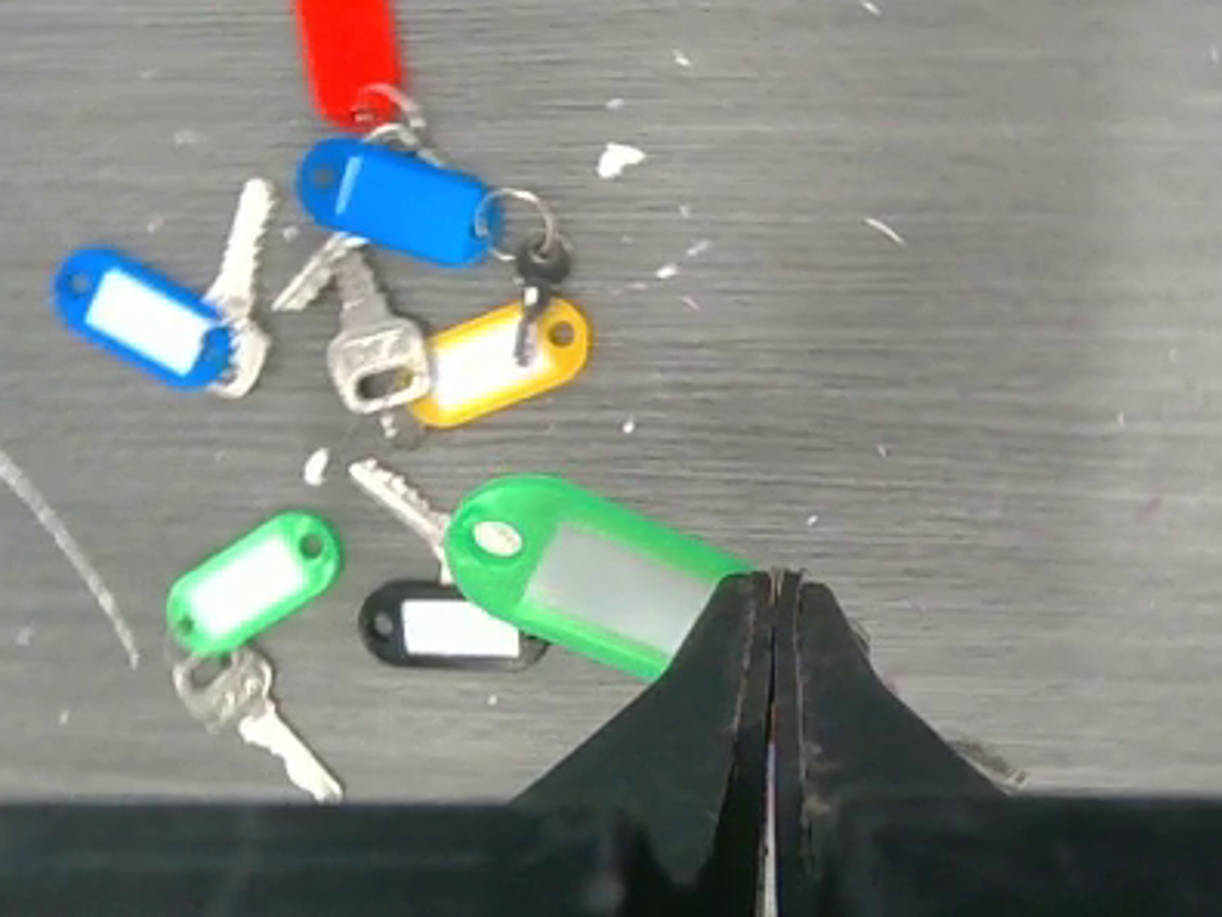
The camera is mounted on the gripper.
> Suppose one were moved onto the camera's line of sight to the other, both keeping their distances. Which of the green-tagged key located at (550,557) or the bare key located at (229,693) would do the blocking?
the green-tagged key
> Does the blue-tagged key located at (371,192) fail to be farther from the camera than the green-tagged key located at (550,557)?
no
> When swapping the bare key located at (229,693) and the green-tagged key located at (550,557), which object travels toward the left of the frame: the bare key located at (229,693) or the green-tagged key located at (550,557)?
the green-tagged key
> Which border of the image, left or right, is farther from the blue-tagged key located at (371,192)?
right
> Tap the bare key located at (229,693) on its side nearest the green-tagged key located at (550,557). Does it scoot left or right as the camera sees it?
left
